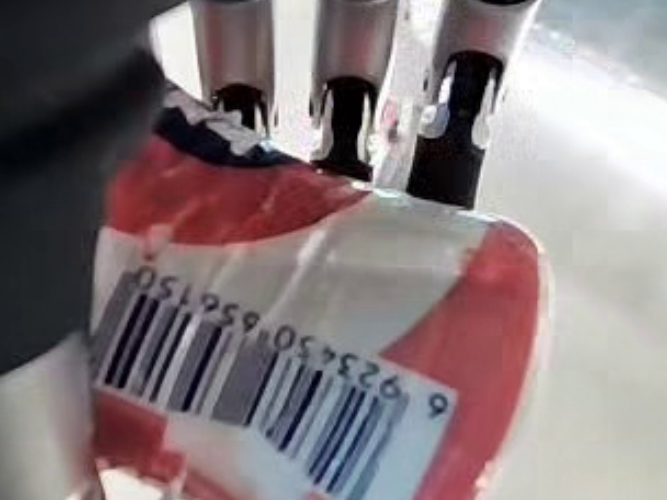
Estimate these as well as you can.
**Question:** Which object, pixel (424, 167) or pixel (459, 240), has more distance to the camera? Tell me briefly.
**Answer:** I think pixel (424, 167).

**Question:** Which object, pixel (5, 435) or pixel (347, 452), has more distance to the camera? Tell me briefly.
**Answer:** I think pixel (347, 452).

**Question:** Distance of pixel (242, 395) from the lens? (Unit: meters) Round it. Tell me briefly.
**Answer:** About 0.10 m from the camera.

